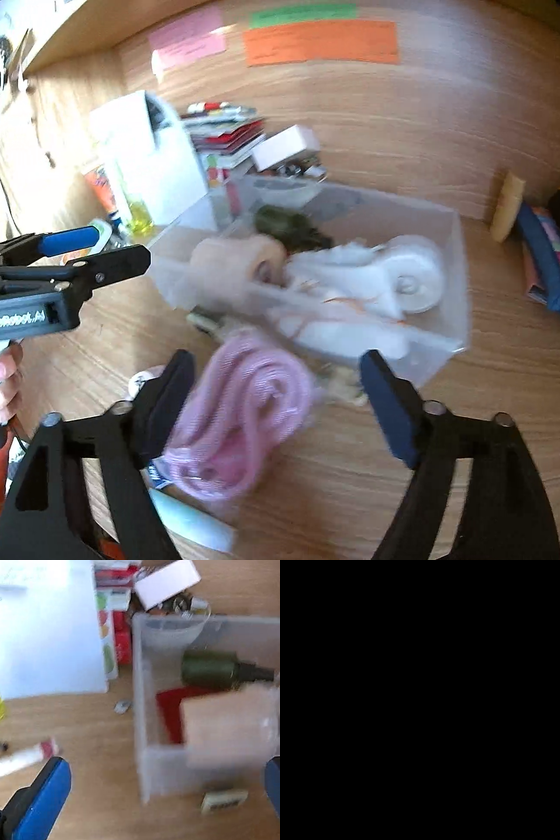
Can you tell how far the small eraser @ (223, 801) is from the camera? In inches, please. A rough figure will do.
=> approximately 7 inches
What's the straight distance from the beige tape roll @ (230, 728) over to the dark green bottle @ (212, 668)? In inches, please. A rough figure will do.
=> approximately 3 inches
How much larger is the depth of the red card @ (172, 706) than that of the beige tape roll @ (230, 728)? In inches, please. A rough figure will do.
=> approximately 3 inches
